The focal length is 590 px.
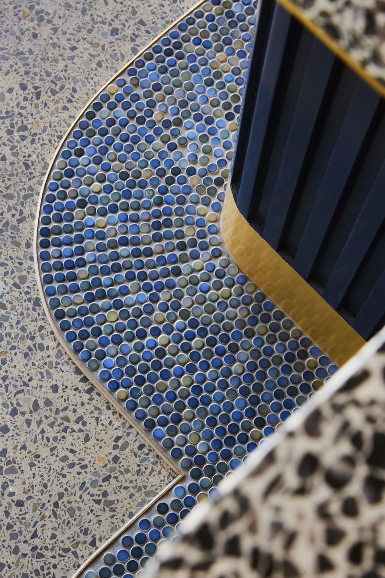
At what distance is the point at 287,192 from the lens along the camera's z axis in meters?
0.68

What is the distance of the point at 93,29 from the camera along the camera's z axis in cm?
109

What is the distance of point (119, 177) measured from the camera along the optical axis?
962mm

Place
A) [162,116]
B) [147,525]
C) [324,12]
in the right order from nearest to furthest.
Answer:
[324,12] → [147,525] → [162,116]

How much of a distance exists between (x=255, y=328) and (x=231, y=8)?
1.86 ft

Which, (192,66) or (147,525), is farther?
(192,66)

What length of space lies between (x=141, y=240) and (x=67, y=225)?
12 centimetres

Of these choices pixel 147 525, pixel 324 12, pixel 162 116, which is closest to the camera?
pixel 324 12

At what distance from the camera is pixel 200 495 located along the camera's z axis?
83 centimetres

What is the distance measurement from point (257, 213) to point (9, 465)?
1.67 feet

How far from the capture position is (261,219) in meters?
0.80

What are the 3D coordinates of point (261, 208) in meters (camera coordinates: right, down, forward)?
(0.09, -0.11, 0.78)

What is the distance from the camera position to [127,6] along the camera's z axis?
1.10m

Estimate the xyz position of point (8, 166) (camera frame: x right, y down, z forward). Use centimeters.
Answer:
(-31, -21, 101)

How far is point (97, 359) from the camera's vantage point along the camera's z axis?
88 cm

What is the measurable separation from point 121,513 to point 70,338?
26 centimetres

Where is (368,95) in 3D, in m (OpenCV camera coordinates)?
(0.14, -0.16, 0.49)

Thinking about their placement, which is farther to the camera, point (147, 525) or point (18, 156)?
point (18, 156)

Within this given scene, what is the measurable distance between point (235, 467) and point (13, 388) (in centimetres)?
35

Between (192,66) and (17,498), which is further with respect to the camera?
(192,66)

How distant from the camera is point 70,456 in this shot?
0.87 m

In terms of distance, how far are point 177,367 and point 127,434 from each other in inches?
4.9

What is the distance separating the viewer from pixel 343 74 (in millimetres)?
505
